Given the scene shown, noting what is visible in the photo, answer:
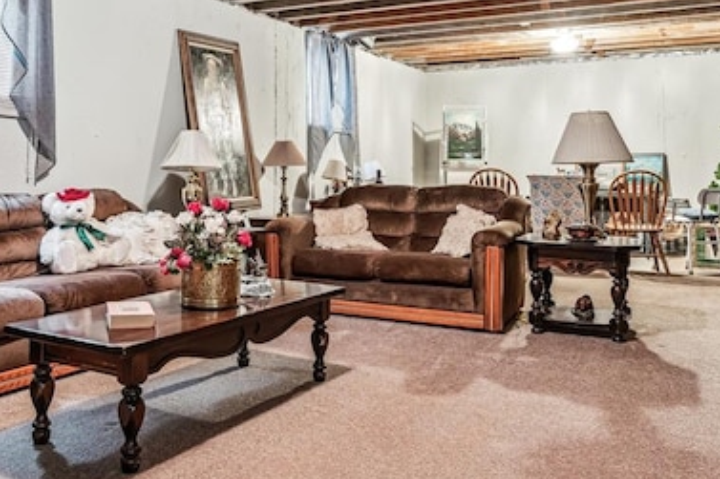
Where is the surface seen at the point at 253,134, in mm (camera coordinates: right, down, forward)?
(-1008, -985, 6842)

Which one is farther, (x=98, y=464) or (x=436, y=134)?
(x=436, y=134)

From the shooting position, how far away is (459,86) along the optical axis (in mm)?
10909

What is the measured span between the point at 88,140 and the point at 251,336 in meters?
2.66

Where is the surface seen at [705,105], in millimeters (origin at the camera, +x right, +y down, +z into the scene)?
(4253, -1671, 9742)

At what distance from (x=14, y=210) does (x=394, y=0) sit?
4.20 m

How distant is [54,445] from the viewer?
2.68m

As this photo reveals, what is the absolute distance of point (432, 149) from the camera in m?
11.1

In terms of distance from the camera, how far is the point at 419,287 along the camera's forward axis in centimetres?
506

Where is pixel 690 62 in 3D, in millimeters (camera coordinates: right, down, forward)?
(4089, -2230, 9765)

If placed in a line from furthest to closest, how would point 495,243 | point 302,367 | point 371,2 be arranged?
point 371,2, point 495,243, point 302,367

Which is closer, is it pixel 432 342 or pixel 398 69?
pixel 432 342

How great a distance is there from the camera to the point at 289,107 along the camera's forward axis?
7419 millimetres

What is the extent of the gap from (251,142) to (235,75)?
2.02 feet

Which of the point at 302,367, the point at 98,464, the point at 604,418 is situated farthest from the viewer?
the point at 302,367

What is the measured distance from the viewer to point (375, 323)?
508cm

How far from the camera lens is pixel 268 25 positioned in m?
7.14

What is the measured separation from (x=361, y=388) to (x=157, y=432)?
106 centimetres

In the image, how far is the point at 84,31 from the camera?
4.95 metres

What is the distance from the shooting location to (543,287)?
515cm

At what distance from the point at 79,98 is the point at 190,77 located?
1148 mm

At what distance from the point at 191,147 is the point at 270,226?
0.82m

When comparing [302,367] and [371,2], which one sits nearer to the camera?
[302,367]
